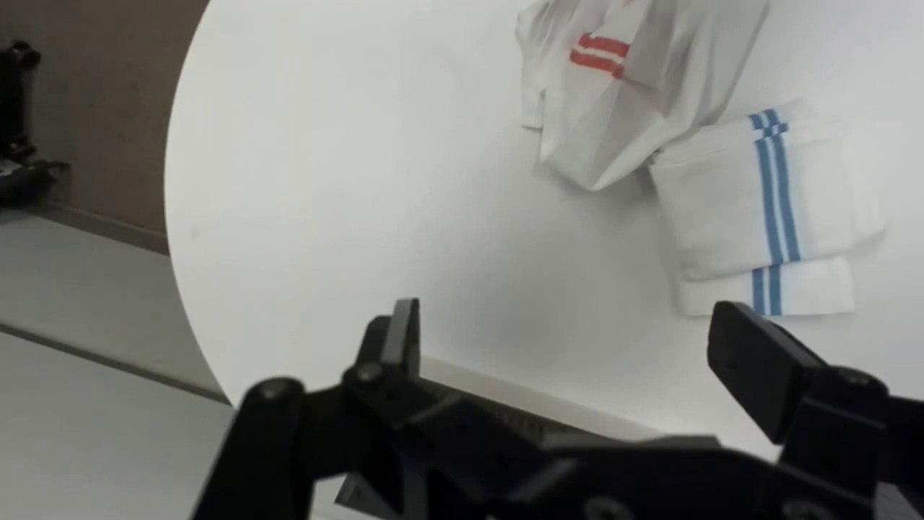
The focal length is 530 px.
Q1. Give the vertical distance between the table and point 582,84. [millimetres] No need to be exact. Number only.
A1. 102

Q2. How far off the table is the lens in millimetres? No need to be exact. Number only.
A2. 573

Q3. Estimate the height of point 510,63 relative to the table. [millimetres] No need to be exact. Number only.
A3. 0

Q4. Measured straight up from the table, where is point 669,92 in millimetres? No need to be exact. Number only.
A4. 41

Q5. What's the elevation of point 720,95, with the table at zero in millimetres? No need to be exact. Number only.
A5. 18

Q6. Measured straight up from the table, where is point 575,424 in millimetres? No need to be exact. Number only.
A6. 40

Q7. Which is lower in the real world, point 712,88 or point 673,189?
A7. point 712,88

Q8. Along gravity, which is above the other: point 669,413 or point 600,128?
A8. point 600,128

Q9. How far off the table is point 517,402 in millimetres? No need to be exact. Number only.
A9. 33

